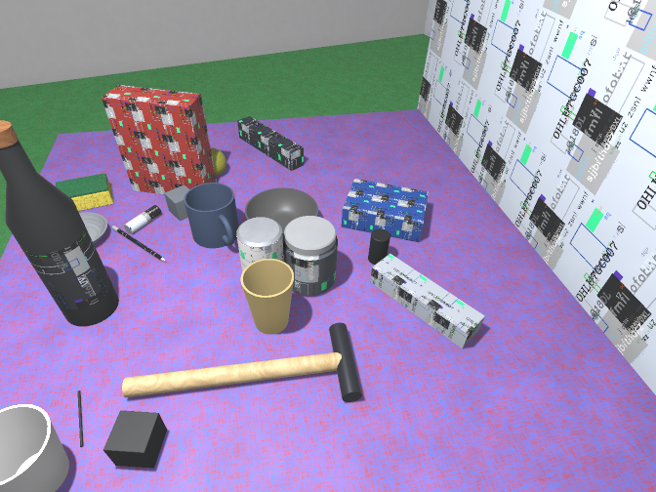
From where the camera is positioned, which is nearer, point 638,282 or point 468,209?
point 638,282

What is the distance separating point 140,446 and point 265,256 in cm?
27.7

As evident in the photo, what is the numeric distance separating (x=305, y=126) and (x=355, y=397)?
2.498 feet

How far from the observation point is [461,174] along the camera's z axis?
3.190ft

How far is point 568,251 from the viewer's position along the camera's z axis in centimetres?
70.9

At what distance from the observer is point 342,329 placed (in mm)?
616

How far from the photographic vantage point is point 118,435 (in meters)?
0.479

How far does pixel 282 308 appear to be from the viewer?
23.51 inches

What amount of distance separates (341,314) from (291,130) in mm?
600

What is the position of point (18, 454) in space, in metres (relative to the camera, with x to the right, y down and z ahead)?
(-0.349, 0.235, 0.486)

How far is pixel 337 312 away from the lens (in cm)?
67.0

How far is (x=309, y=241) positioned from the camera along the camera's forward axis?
632 mm

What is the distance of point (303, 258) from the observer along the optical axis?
0.632 m

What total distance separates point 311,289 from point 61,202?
35.8cm

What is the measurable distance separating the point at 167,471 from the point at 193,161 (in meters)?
0.528

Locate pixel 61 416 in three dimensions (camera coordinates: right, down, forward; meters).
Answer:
(-0.332, 0.213, 0.539)

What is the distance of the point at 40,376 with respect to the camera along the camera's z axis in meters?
0.577

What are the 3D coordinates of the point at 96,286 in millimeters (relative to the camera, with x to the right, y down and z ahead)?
(-328, 57, 608)

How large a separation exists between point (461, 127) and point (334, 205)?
0.380 metres
